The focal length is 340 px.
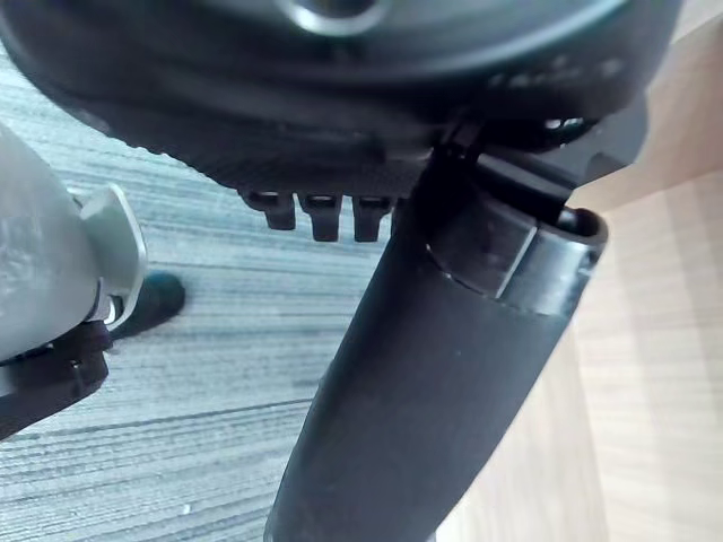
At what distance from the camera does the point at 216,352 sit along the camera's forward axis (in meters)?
0.432

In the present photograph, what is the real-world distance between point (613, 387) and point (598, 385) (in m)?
0.029

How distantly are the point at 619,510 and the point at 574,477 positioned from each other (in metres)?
0.093

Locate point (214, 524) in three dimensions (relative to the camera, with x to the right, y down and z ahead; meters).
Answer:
(-0.187, 0.277, 0.394)

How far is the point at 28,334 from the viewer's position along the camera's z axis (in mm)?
122

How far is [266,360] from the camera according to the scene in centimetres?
46.0

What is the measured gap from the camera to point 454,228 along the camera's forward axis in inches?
1.97

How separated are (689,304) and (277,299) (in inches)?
25.39

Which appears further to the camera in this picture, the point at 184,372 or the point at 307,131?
the point at 184,372

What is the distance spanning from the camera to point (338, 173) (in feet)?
0.222

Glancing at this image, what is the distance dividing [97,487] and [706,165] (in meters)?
0.884

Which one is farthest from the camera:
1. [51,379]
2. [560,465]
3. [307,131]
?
[560,465]

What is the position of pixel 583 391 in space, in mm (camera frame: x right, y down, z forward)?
(418, 209, 677)

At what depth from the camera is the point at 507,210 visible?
4.7 centimetres

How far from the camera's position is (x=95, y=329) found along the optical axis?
17.0cm

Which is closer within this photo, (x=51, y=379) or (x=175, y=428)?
(x=51, y=379)

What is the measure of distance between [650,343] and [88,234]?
75.2 centimetres

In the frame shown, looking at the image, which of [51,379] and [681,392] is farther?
[681,392]

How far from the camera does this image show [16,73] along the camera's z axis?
1.276 ft

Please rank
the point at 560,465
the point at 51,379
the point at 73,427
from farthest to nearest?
the point at 560,465
the point at 73,427
the point at 51,379

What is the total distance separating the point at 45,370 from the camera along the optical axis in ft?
0.453

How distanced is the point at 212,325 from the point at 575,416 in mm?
668

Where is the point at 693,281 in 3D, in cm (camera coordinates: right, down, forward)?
(50.6, -0.8, 53.4)
